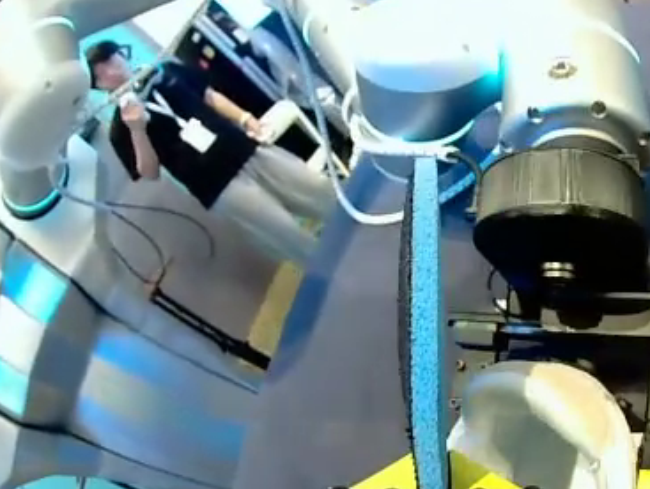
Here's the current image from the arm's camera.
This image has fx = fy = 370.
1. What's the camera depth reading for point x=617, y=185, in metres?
About 0.092 m.
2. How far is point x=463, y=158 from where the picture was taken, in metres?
About 0.239 m.
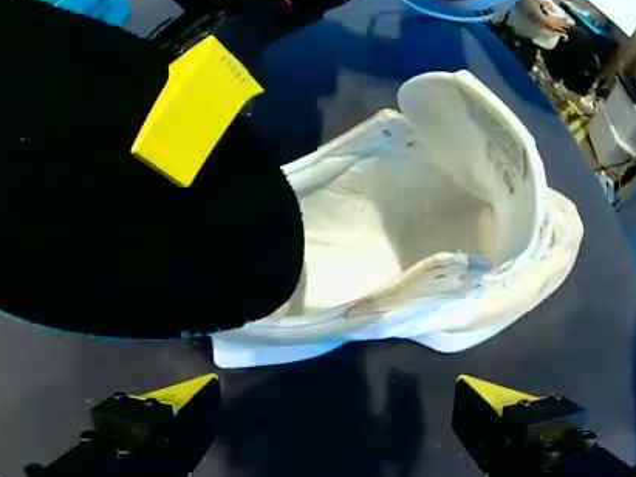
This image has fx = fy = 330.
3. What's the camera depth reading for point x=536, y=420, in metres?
About 0.055 m.
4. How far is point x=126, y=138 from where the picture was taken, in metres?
About 0.073 m.
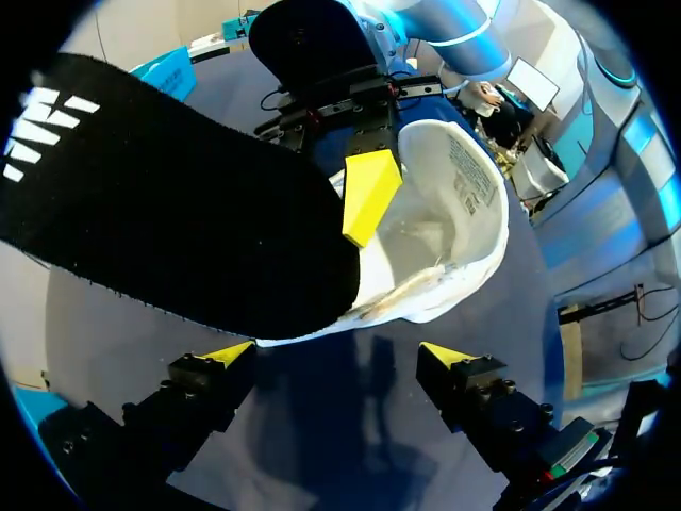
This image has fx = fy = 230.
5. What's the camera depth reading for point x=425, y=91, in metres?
About 0.098 m.
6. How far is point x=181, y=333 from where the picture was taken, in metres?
About 0.180 m.
